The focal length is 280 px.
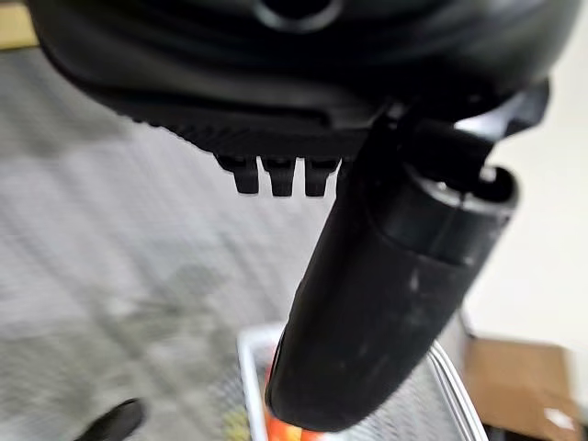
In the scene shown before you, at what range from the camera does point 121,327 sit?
57.2cm

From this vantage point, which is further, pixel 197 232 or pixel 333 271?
pixel 197 232

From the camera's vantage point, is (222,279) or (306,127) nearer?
(306,127)

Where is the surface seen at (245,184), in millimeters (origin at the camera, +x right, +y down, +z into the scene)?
(-38, -30, 173)

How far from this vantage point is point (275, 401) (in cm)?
9.1

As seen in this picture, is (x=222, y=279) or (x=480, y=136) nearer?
(x=480, y=136)

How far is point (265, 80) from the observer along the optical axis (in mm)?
47

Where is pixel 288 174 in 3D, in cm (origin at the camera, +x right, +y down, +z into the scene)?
(-0.9, -2.8, 13.4)

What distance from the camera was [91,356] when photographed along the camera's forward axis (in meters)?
0.534

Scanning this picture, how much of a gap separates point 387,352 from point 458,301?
2.1 cm

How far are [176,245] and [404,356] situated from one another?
0.679 metres

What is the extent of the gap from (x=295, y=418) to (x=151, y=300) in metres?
0.629

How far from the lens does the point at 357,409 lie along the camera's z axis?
0.265ft

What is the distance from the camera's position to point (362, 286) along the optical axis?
6.0 cm

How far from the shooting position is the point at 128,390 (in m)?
0.566

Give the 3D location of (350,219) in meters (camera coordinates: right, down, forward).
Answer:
(0.009, -0.003, 0.059)

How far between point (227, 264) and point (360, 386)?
713mm

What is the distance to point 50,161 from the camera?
1.697 ft

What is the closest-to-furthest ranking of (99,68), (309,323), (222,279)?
1. (99,68)
2. (309,323)
3. (222,279)

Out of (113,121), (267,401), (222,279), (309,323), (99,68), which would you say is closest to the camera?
(99,68)

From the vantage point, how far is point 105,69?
4.8 centimetres

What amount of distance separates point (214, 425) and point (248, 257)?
413 mm

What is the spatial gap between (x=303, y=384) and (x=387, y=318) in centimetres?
3.5
